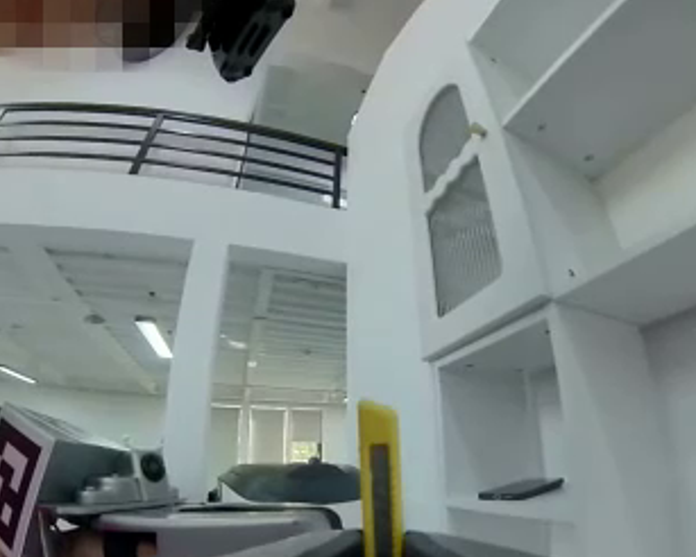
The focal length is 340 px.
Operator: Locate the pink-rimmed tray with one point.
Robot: Not in view.
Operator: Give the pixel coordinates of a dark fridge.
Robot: No dark fridge in view.
Operator: Of point (268, 247) and point (329, 60), which sits deeper in the scene?
Robot: Point (329, 60).
Operator: If I'm looking through this camera, how far away is point (159, 107)? (Unit: m)
Robot: 2.8 meters.
